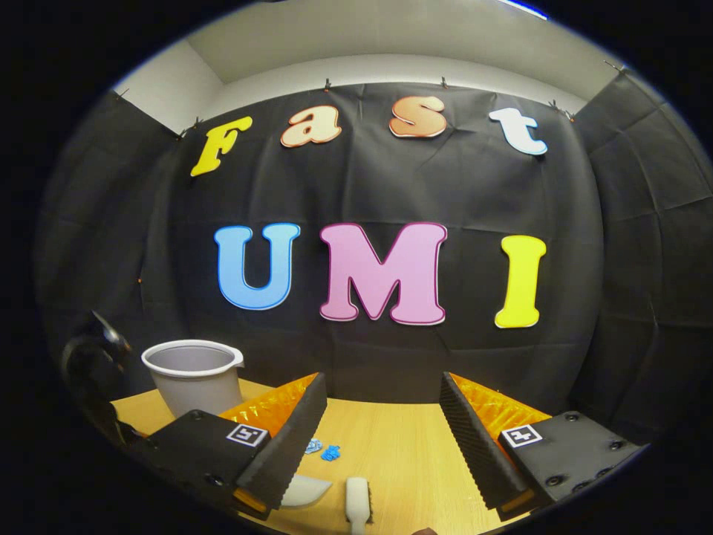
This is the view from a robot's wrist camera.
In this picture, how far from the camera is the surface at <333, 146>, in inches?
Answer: About 28.2 inches.
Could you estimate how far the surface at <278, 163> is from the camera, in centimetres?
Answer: About 74.7 centimetres.
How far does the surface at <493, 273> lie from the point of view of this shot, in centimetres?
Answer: About 57.5 centimetres.
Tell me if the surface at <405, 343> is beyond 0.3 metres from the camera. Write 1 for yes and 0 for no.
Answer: 1
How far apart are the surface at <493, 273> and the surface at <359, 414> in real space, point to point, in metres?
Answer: About 0.601 metres.
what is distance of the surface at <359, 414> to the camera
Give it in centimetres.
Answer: About 56.3 centimetres.
